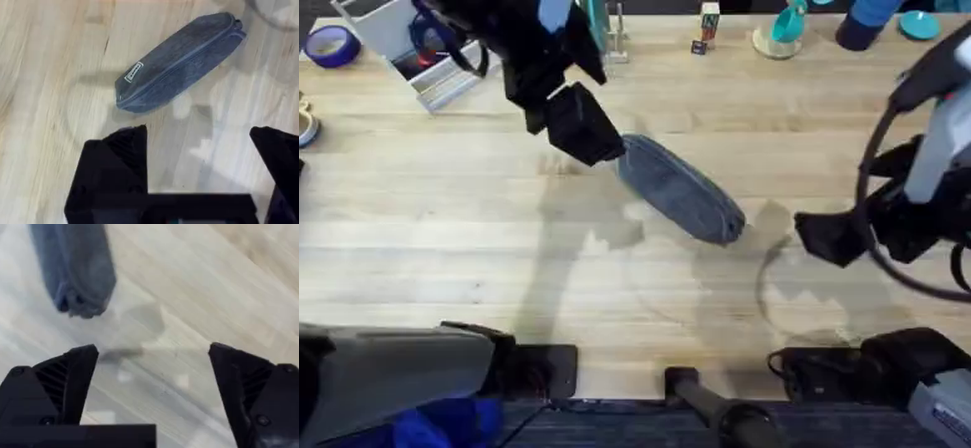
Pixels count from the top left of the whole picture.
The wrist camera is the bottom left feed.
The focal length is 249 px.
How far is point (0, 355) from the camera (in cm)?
32.3
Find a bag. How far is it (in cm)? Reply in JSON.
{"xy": [76, 265], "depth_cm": 27.6}
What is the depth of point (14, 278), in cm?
32.6
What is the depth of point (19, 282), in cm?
32.7
